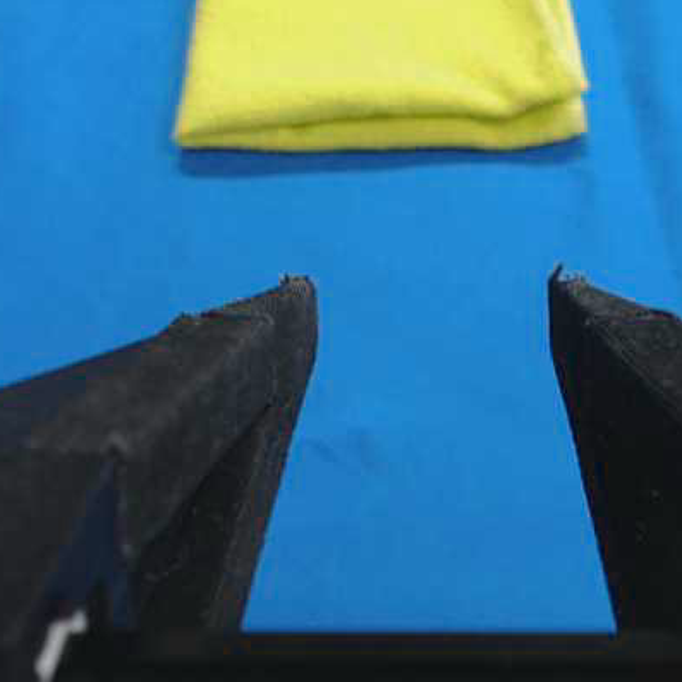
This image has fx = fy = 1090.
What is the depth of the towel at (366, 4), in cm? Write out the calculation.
Physical span ≈ 14.4 cm
Edge pixels: (196, 4), (569, 4)
Span in pixels = 569 - 196 = 373 px
Distance = focal length · physical span / span in pixels = 1090 · 14.4 / 373 = 42.1 cm
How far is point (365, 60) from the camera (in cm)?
40.9
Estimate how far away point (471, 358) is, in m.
0.348
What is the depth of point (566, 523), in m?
0.316
